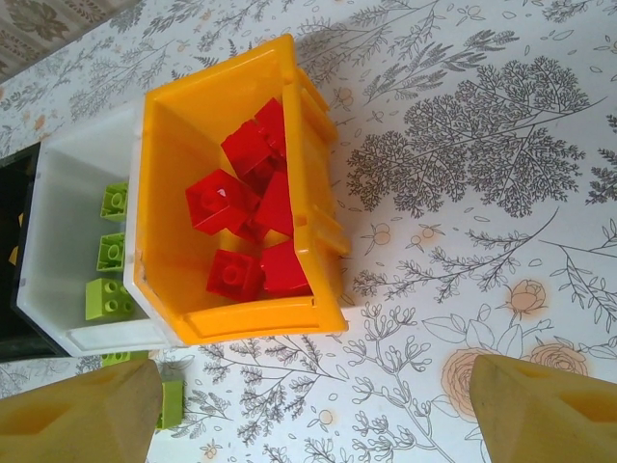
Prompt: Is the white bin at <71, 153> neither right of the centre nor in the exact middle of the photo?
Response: Yes

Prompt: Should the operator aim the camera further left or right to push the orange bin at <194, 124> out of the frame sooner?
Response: Right

